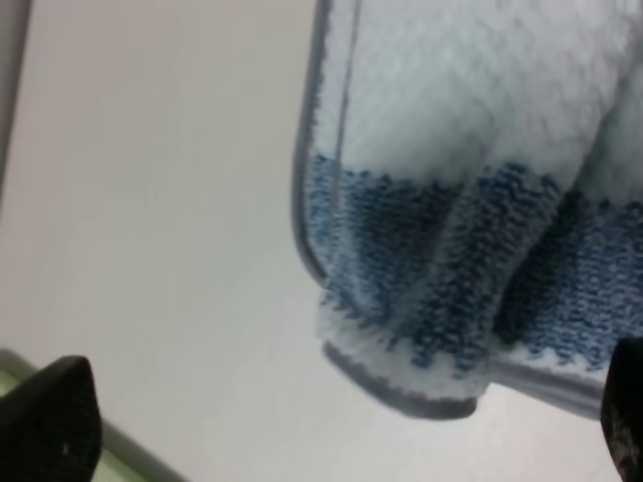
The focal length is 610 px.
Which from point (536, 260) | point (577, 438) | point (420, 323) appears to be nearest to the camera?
point (577, 438)

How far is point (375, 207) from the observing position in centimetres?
17.3

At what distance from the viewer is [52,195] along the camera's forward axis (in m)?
0.311

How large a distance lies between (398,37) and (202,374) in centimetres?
17.5

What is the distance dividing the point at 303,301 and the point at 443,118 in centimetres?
11.3

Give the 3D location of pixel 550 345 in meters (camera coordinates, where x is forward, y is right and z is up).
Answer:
(0.166, 0.060, -0.027)

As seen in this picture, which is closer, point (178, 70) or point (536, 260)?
point (536, 260)

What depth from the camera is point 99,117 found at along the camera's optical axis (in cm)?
29.0

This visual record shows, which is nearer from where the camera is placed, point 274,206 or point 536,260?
point 536,260

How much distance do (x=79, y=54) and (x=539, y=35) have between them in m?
0.227

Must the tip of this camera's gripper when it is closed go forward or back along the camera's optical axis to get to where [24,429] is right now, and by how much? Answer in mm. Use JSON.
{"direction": "back", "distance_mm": 38}

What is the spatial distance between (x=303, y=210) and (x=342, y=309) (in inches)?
2.76

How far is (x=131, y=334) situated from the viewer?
0.968 feet

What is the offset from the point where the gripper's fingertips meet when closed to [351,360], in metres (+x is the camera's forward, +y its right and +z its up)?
(0.035, 0.003, 0.000)

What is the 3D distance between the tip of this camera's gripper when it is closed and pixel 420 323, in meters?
0.028

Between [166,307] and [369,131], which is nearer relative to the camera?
[369,131]

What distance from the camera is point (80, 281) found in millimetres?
308

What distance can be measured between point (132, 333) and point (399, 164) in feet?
0.601

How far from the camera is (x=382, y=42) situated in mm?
175

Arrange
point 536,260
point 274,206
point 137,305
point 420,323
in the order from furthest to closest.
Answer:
point 137,305 → point 274,206 → point 536,260 → point 420,323

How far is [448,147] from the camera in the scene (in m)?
0.157

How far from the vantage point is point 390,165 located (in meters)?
0.170

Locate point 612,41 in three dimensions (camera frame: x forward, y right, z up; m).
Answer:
(0.141, 0.065, 0.046)

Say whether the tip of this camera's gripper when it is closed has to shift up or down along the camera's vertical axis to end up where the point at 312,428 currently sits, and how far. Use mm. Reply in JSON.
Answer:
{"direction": "down", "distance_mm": 46}

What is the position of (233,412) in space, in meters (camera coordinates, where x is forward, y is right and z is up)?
(0.270, -0.042, -0.074)

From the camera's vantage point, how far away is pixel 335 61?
0.706 feet

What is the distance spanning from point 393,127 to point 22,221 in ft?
0.778
